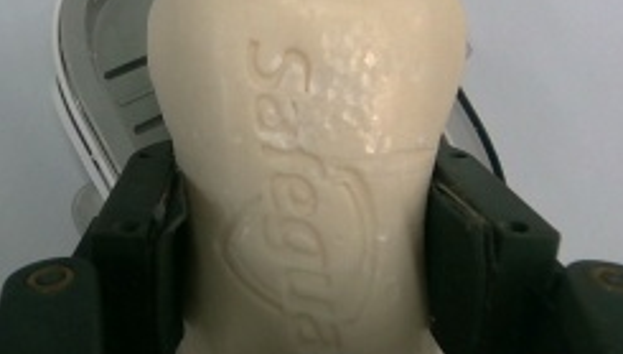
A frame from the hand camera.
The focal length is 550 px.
How far away does the soap seen at (311,192) sit from the point where this was shot, in centimeters? A rough figure will do. Answer: ~8 centimetres
How far away does point (143,263) sit from the point where this was shot, in centimeters? A rough figure will do. Answer: ~7 centimetres
How far away does point (489,192) sit from the point where this was shot, in centimeters? A rough figure will do. Answer: ~9 centimetres
How far away does point (390,250) sit from the point where this was shot, in centimeters? A rough figure will do. Answer: ~8 centimetres
How far away does point (237,306) sit from the point where this was shot, in centimeters? A rough figure will do. Answer: ~8 centimetres
